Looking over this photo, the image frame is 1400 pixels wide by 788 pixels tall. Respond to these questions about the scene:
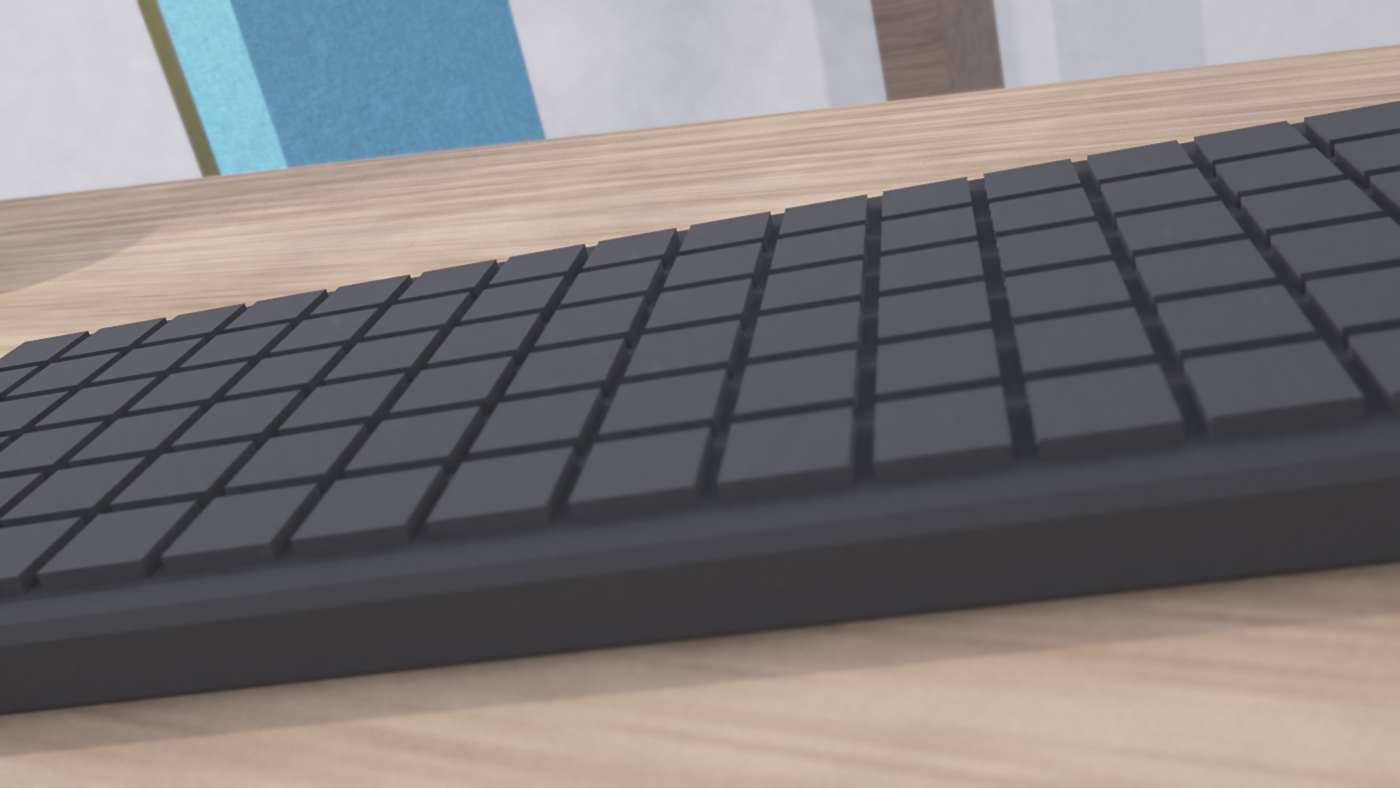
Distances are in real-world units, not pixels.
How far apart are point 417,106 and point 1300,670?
1.724m

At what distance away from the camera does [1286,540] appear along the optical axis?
0.481ft

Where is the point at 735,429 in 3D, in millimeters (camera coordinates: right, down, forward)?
(5, 5, 176)

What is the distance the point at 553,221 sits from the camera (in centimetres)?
36.1

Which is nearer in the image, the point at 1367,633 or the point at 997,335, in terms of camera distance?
the point at 1367,633

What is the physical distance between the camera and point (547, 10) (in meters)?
2.922

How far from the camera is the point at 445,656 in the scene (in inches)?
6.63

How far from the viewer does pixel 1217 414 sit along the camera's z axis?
0.499 feet

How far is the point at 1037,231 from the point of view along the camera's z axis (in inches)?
8.65

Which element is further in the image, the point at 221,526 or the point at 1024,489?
the point at 221,526

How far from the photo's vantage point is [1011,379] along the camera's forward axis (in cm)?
17.9

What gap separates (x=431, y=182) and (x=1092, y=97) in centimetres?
20.8

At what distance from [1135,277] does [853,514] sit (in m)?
0.072

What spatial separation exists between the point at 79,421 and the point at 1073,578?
0.580 ft

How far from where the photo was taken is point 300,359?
0.244m

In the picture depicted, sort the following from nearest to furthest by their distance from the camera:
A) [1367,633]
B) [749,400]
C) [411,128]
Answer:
[1367,633] → [749,400] → [411,128]

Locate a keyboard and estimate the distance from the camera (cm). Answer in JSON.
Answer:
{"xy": [726, 428], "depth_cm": 18.5}

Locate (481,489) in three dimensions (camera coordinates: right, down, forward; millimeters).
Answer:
(-28, 12, 177)
